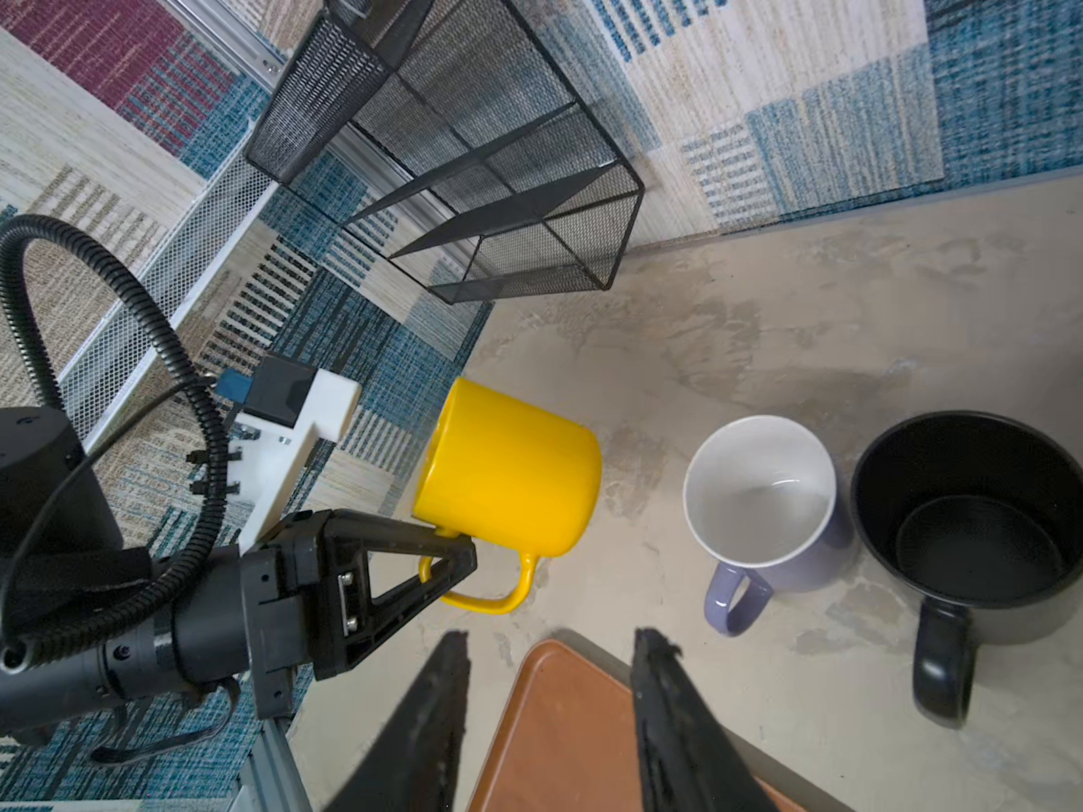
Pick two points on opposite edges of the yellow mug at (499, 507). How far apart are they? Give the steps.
True size ≈ 9.1 cm
Edges: (420, 477), (580, 538)
Size in the image = √((580 − 420)² + (538 − 477)²) = 171 px
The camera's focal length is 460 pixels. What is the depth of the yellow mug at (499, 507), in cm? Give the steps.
Depth = focal length × true size / size in the image = 460 × 9.1 / 171 = 24.5 cm
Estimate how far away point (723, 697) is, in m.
0.304
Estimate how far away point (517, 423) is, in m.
0.246
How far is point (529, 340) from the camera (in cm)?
66.2
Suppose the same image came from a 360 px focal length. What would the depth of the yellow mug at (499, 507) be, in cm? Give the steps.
Depth = focal length × true size / size in the image = 360 × 9.1 / 171 = 19.2 cm
